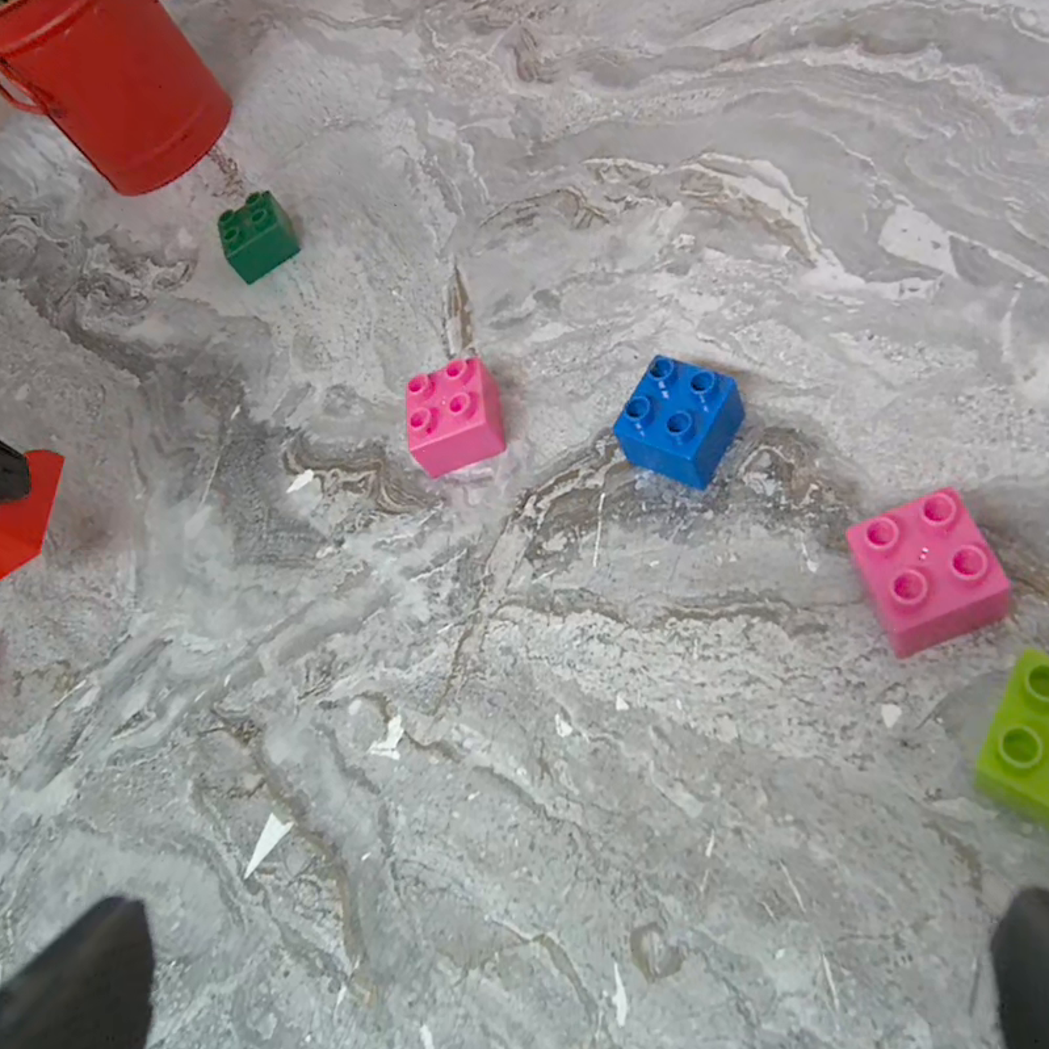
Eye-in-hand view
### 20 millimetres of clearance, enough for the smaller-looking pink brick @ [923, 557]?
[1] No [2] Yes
1

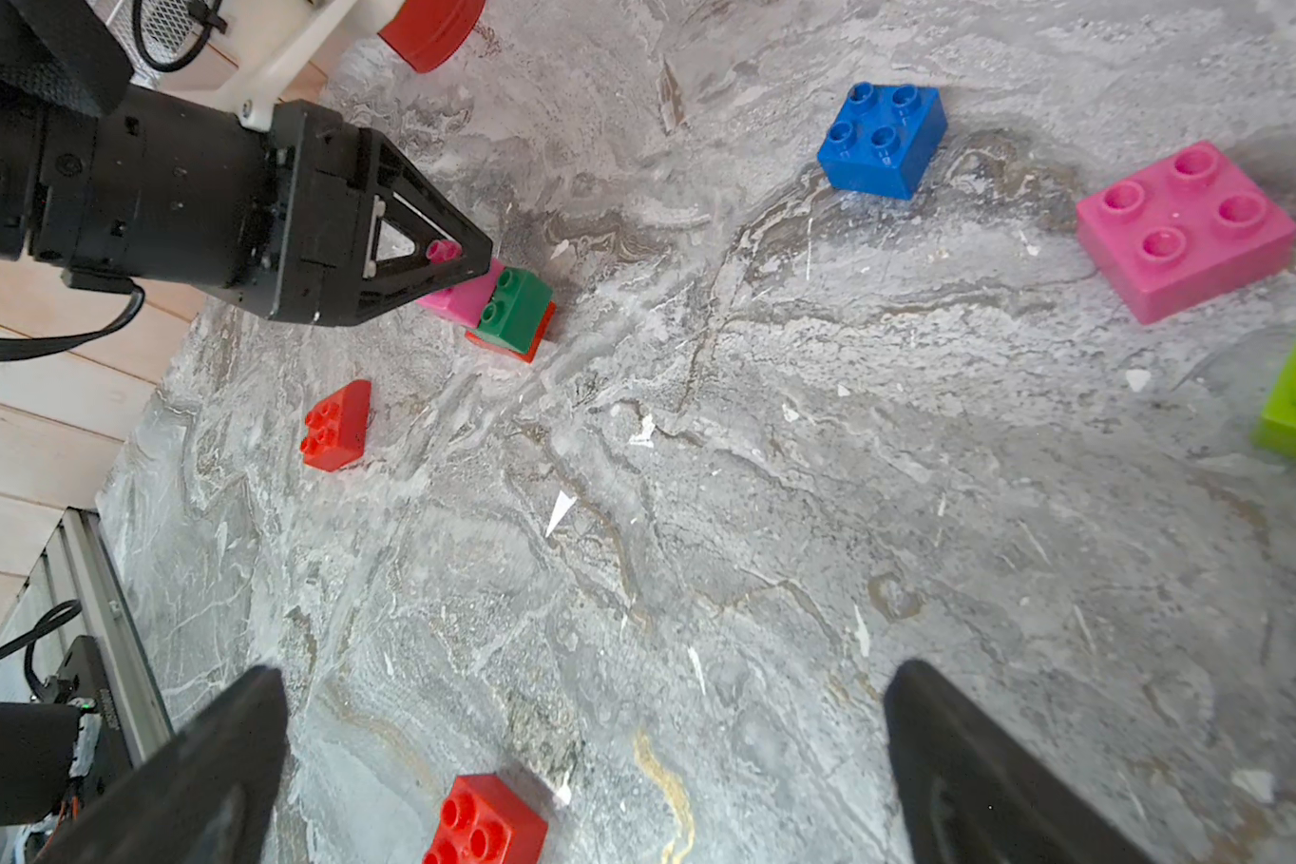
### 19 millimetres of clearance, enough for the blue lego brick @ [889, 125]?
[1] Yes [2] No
2

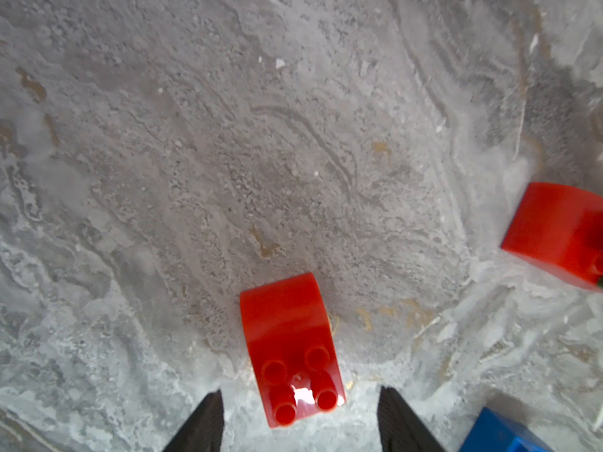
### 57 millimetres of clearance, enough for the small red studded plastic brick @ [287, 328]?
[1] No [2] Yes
2

